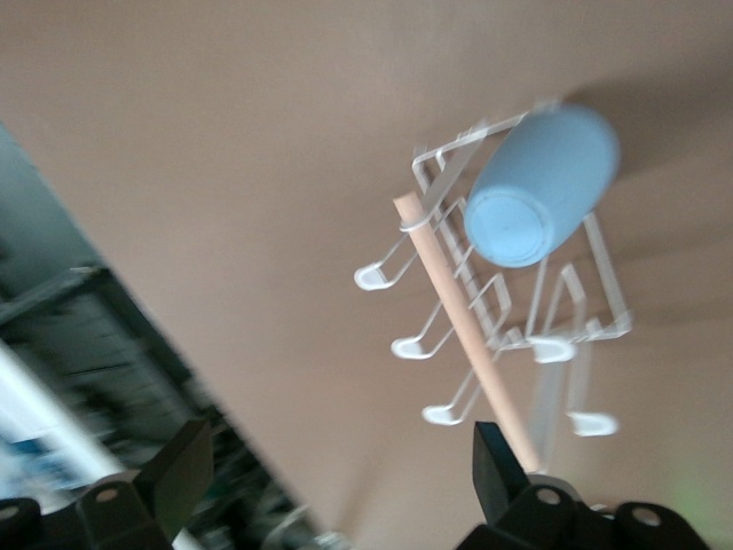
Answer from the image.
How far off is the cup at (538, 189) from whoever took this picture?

23.5cm

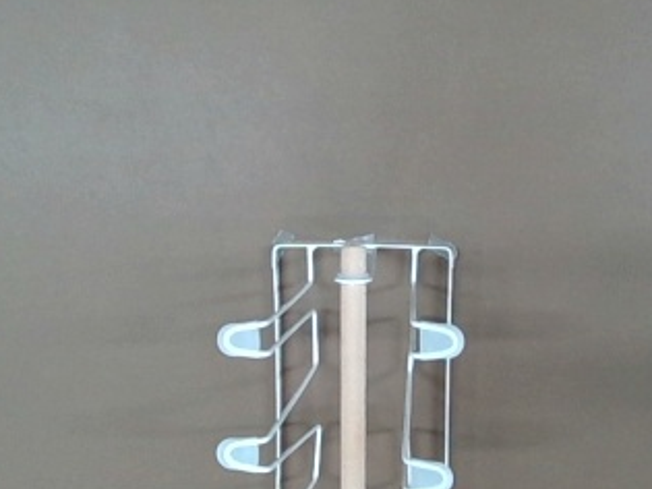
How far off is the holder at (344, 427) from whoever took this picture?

43.1cm

